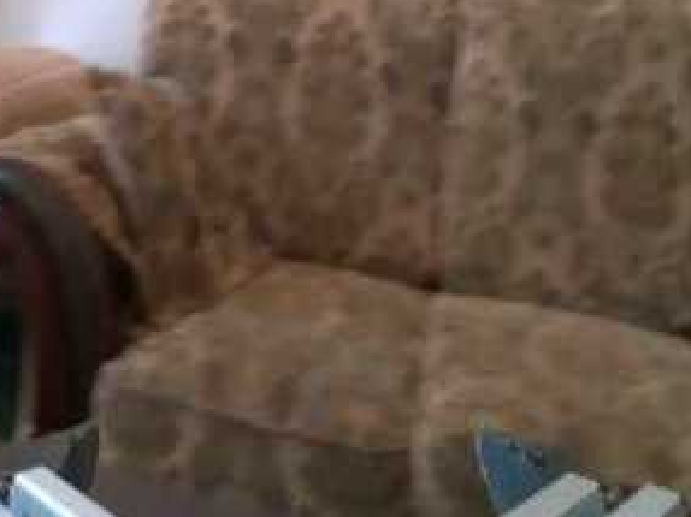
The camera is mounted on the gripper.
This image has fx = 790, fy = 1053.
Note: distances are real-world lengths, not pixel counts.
(1) I want to know how far the spot at [408, 102] is from the spot at [42, 15]. A rough figure will do. Reply in plain English.
Solution: I get 4 feet.
(2) Find the depth of the spot at [42, 15]. A rough figure will do. Reply in plain English.
Solution: 7 feet.
(3) How far away from the viewer does the spot at [217, 364] sit? A rough figure will do. Reply in plain English.
Solution: It's roughly 4 feet from the lens.
(4) The spot at [237, 208] — depth? A rough figure will do. Reply in plain English.
Solution: 6 feet or so.
(5) Give an estimate of the distance between the spot at [217, 364] and the spot at [237, 208]. A rough figure will do. Reply in plain English.
Solution: It comes to 2 feet.
(6) Depth reading at the spot at [83, 210]? A rough figure will do. Reply in plain English.
Solution: Roughly 4 feet.
(7) Straight-line distance, the spot at [345, 198] to the spot at [83, 210]? A rough figure will do. Reply in plain English.
Solution: approx 2 feet
